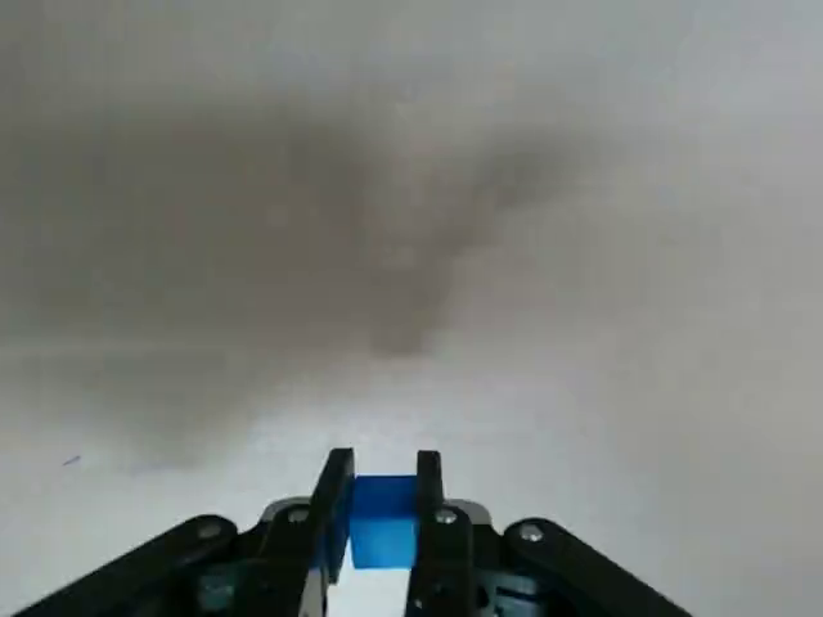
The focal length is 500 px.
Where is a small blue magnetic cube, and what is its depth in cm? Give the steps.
Location: (383, 507)
Edge pixels: (383, 476), (383, 568)
Size in the image = 568 - 476 = 92 px
Real size: about 2.4 cm
Distance from the camera = focal length * real size / size in the image = 500 * 2.4 / 92 = 13.0 cm
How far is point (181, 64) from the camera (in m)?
0.16
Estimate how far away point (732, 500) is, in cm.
21.1
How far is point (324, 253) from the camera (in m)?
0.18
